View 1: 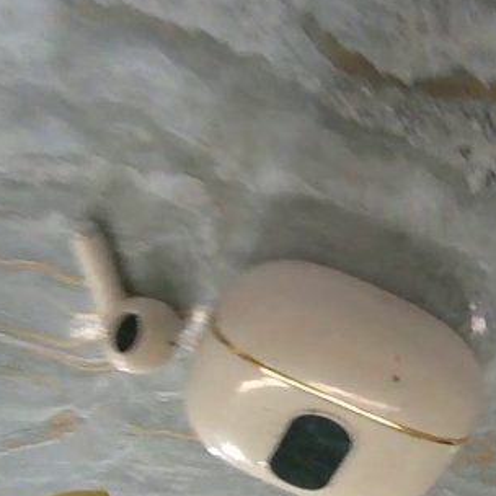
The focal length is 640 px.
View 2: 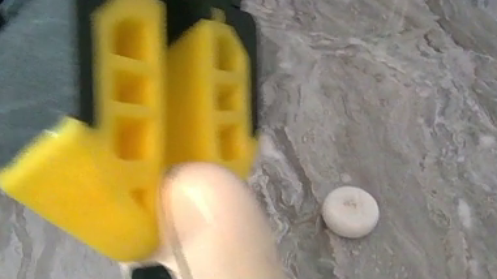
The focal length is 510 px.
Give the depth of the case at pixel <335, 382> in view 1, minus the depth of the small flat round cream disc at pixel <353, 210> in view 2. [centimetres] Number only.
-33.0
